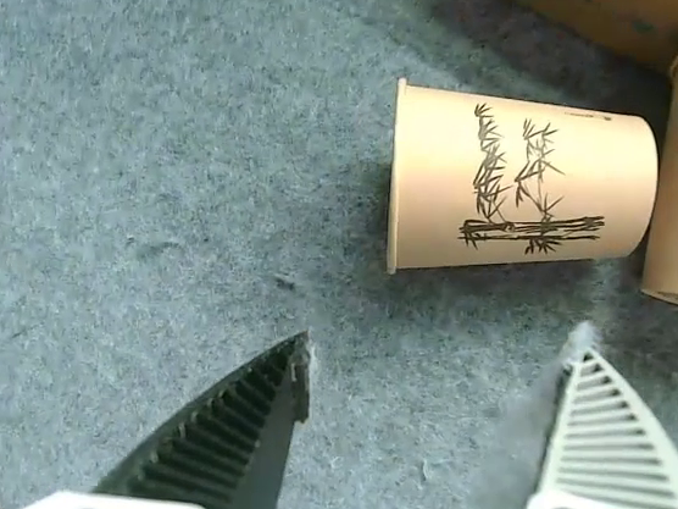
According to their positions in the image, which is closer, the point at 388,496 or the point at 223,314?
the point at 388,496

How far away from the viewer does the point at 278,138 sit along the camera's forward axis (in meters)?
0.272

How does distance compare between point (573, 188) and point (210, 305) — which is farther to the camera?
point (210, 305)

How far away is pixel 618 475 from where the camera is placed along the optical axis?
0.278 feet

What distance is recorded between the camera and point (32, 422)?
275mm

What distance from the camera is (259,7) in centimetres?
28.5

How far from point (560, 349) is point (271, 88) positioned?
0.596 ft

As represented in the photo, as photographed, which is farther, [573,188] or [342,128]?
[342,128]

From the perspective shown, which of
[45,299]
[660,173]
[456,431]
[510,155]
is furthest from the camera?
[45,299]

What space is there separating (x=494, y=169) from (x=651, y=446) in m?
0.112

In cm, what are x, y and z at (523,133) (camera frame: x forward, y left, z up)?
(18.8, -6.2, 4.1)

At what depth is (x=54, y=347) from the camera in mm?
279

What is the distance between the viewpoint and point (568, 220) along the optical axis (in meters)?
0.190

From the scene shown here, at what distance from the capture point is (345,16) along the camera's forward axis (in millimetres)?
276

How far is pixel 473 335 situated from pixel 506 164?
0.084 meters

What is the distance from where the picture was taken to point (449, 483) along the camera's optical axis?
9.09 inches

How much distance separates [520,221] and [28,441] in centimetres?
25.6

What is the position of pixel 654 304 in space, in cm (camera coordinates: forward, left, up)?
(22.6, -12.8, -2.0)

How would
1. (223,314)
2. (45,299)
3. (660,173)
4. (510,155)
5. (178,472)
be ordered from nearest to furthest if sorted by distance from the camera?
(178,472), (510,155), (660,173), (223,314), (45,299)

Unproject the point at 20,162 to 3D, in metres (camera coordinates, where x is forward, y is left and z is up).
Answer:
(0.300, 0.174, 0.050)

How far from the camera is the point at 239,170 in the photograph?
27.3cm

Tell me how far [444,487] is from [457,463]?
12mm

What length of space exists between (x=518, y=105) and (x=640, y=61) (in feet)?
0.270
